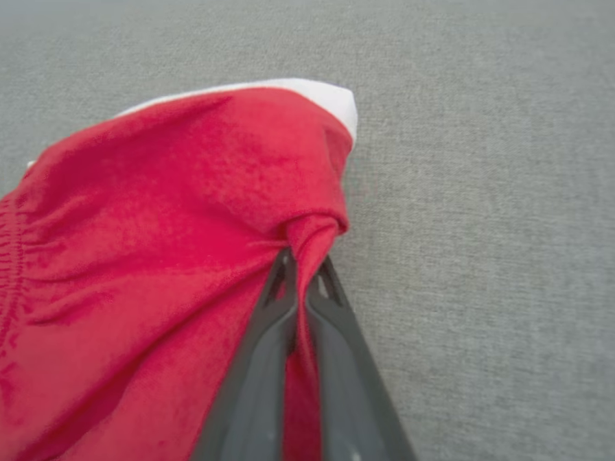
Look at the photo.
camera range to the garment at (138,256):
0.129 m
camera range to the spot at (561,311):
0.129 m
camera range to the spot at (64,237):
0.134 m
camera range to the spot at (228,11):
0.264 m
camera range to the spot at (473,269):
0.139 m
camera range to the spot at (504,328):
0.128 m
